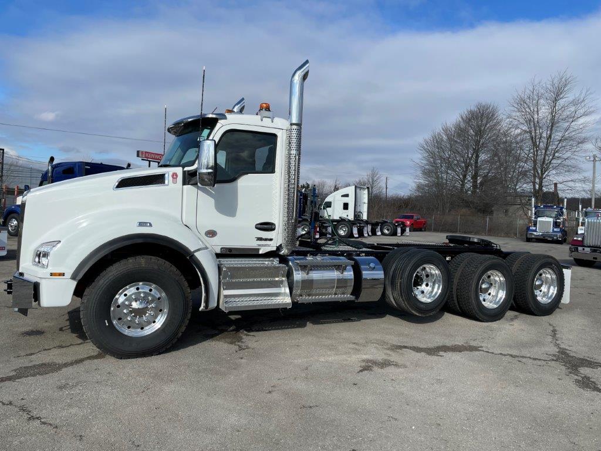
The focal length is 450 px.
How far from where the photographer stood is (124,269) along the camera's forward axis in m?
4.89

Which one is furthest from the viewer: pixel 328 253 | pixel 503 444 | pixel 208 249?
pixel 328 253

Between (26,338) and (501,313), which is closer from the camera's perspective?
(26,338)

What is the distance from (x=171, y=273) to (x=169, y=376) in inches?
44.3

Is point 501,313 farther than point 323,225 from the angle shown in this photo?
No

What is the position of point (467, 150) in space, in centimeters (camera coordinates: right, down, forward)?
(1849, -835, 5034)

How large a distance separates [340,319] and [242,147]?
3.17m

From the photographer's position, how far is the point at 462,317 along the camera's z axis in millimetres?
7535

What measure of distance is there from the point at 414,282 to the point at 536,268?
2491mm

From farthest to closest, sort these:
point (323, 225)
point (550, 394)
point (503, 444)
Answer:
point (323, 225) → point (550, 394) → point (503, 444)

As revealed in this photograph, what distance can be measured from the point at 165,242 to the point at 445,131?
51.0 m

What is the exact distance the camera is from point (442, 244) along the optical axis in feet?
28.5

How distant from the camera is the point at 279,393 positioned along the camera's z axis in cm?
427

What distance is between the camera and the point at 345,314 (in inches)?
300

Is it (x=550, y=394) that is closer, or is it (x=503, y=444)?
(x=503, y=444)

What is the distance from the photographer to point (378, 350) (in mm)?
5648

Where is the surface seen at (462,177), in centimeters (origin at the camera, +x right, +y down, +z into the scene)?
(1815, -541, 5084)

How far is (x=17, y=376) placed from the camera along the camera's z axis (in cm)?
441

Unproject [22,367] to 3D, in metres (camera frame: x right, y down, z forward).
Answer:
(-2.85, 1.45, 4.66)

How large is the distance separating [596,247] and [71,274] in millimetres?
16251

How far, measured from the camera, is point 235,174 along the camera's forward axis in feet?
19.0

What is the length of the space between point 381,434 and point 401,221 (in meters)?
38.8

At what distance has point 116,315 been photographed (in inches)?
193
